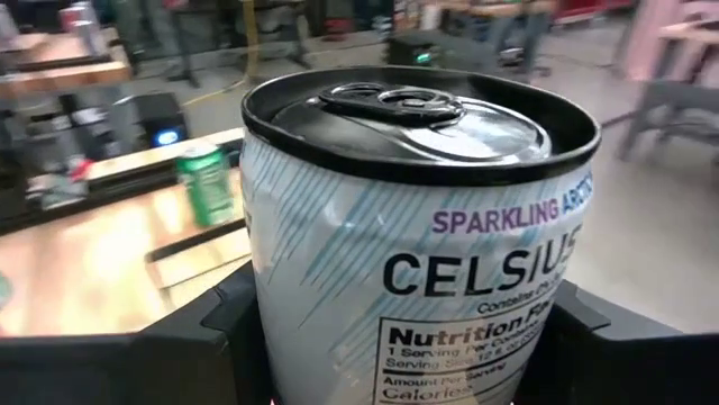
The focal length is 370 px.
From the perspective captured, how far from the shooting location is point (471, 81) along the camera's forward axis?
0.301ft

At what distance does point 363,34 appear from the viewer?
14.812ft

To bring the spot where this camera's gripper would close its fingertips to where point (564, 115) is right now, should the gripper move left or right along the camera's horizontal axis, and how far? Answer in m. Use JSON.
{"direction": "right", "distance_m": 0.031}

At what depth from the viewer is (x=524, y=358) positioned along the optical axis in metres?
0.067

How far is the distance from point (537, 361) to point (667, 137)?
3.574 metres

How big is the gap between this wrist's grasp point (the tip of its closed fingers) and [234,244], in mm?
490

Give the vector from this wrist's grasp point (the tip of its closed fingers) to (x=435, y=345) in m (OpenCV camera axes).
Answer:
(0.002, 0.005, -0.050)

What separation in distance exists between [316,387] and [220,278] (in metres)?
0.468

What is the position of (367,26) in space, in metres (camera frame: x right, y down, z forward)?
(0.126, -2.103, 4.440)

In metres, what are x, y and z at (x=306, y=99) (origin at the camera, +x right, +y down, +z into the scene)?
(-0.011, -0.022, 0.081)

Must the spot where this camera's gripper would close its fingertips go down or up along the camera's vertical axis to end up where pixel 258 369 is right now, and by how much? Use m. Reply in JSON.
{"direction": "down", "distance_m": 0.017}

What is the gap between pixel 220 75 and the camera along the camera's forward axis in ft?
12.943

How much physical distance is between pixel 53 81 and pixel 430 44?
295.6 cm

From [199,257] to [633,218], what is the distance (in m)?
2.247

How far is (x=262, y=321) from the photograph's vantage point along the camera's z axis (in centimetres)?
7.5

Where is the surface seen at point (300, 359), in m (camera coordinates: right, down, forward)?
(-0.011, 0.029, 0.067)

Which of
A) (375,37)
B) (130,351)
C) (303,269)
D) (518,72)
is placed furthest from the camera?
(375,37)

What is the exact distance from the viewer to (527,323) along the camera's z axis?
0.204 feet

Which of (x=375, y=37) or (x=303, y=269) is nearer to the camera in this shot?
(x=303, y=269)

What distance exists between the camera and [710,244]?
1.776 m

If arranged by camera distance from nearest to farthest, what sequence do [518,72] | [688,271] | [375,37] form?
[688,271]
[518,72]
[375,37]

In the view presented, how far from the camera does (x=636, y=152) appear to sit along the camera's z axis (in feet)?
8.506

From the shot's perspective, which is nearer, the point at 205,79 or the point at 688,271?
the point at 688,271

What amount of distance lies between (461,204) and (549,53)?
541.5 cm

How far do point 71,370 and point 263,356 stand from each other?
4.7 cm

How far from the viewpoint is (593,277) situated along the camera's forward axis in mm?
1632

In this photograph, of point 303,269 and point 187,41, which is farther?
point 187,41
